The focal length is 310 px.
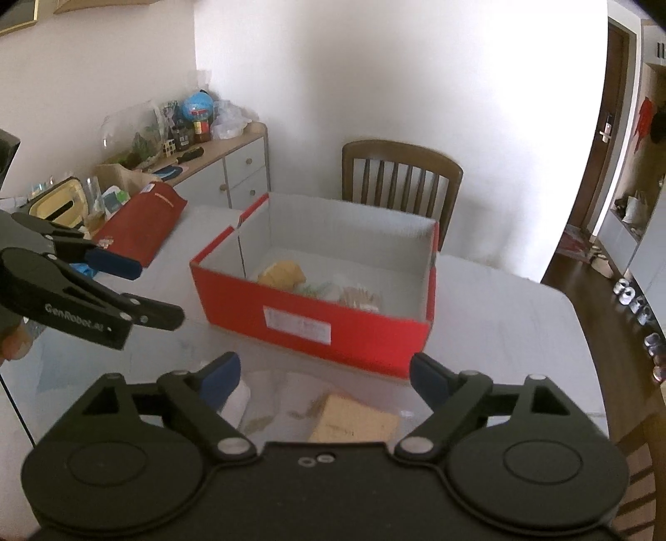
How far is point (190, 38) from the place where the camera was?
916mm

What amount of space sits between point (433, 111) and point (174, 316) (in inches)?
41.90

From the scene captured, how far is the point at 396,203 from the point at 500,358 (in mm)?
905

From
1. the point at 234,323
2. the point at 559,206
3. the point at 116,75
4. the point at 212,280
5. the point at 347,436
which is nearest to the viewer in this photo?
the point at 347,436

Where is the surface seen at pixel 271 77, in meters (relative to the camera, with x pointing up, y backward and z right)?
(0.807, -1.004, -0.213)

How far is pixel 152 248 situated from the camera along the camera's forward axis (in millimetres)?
539

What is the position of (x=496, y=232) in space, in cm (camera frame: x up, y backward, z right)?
(21.2, -110.9, 69.1)

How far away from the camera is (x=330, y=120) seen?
1.06 m

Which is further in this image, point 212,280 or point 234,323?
point 234,323

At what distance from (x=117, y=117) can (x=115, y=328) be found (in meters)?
0.98

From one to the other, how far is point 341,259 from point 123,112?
0.88m

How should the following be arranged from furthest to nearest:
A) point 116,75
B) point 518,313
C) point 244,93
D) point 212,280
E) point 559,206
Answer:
1. point 244,93
2. point 559,206
3. point 116,75
4. point 518,313
5. point 212,280

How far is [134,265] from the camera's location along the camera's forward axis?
21.9 cm

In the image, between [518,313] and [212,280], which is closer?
[212,280]

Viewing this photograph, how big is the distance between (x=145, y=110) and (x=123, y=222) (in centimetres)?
57.8

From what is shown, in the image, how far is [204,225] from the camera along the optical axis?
0.62 meters

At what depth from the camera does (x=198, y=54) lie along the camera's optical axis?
0.99 meters

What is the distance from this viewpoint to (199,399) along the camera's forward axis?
0.07m

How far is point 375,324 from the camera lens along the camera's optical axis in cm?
29.6

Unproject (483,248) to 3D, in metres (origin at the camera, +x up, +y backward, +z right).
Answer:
(0.149, -1.178, 0.660)

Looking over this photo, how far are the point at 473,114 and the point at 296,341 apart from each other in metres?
0.99

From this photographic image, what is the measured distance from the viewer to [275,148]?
1205mm

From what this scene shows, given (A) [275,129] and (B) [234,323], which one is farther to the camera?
(A) [275,129]
